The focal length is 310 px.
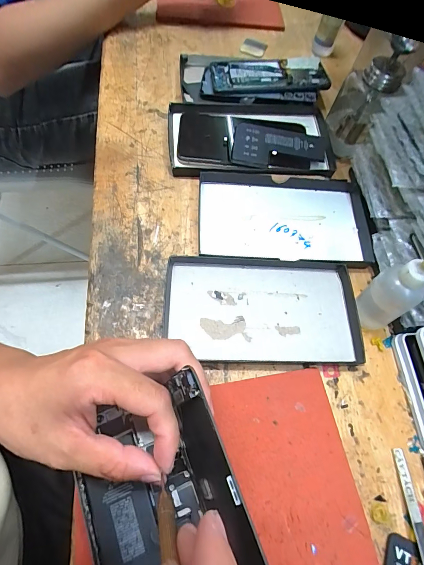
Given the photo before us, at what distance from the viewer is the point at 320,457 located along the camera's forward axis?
0.24 m

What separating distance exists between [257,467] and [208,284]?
157 millimetres

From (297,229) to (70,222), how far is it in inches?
39.85

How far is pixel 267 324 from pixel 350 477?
13.4 centimetres

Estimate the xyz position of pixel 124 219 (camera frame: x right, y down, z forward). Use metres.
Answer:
(-0.090, -0.065, 0.321)

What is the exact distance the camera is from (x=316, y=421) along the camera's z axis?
0.839 ft

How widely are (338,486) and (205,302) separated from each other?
179 mm

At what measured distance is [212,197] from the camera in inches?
13.45

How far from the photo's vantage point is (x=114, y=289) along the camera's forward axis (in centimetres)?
28.8

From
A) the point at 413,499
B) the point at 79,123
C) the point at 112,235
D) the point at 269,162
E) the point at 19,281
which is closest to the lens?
the point at 413,499

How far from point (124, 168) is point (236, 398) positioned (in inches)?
10.45

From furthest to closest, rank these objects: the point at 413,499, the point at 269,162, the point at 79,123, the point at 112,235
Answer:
the point at 79,123 → the point at 269,162 → the point at 112,235 → the point at 413,499

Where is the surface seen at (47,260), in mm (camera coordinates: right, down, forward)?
(-541, -72, 1028)

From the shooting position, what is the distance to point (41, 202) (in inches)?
42.84

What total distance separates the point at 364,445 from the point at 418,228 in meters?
0.19

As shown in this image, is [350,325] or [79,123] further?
[79,123]

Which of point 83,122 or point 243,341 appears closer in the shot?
point 243,341

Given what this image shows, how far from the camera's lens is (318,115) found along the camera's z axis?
0.38 metres

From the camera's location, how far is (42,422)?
18.4 cm

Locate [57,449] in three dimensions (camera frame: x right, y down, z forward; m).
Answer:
(-0.091, 0.099, 0.185)

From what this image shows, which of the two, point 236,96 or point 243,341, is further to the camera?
point 236,96

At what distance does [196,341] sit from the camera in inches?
10.88

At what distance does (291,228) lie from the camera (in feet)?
1.09
